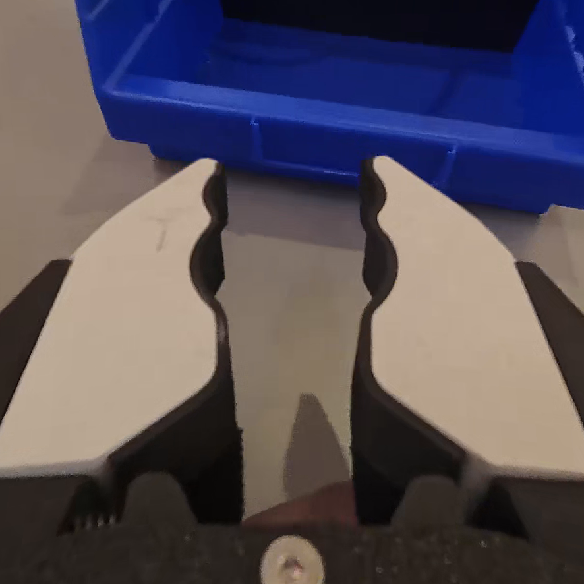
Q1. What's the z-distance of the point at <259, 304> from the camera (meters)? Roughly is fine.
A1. About 0.21 m.

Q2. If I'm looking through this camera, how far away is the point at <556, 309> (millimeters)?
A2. About 84 mm.

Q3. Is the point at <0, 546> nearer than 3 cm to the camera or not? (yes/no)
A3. No.

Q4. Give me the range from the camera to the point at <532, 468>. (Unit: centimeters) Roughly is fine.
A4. About 7 cm.

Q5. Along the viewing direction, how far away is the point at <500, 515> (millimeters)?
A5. About 67 mm.

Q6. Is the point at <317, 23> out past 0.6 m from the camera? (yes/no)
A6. No.

